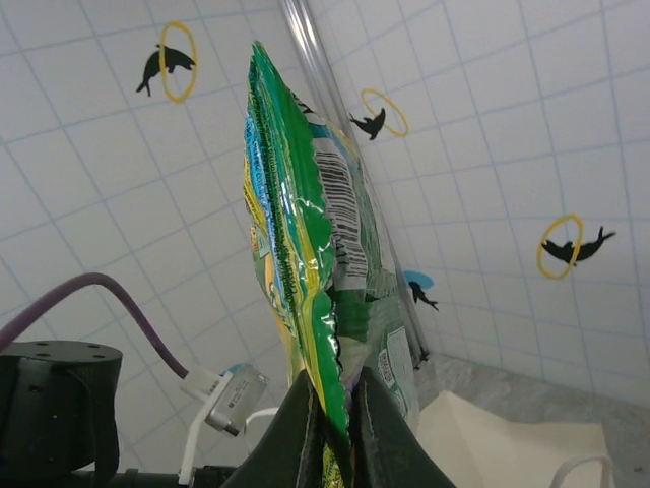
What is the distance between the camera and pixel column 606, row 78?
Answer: 42.4 cm.
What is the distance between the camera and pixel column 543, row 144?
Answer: 50.2 cm.
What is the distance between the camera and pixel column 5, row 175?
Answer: 45.6 cm.
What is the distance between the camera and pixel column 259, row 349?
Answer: 65.8 cm.
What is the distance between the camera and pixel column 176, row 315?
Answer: 57.6 cm.
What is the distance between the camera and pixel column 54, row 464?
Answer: 20.3 cm.
